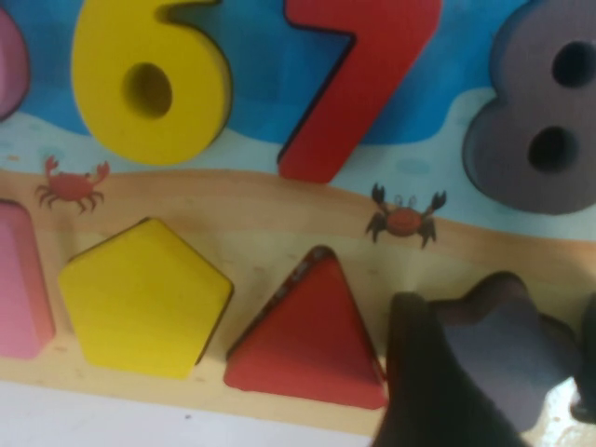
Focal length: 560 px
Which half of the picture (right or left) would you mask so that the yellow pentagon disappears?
Left.
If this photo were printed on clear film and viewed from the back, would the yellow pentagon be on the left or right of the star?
Right.
